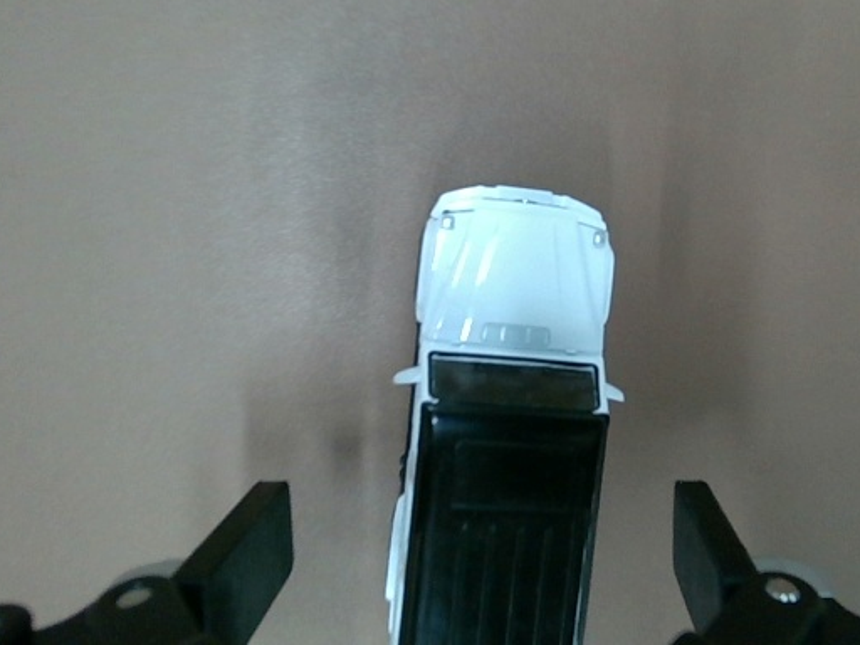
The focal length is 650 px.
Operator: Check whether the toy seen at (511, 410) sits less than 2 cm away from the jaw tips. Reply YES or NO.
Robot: NO
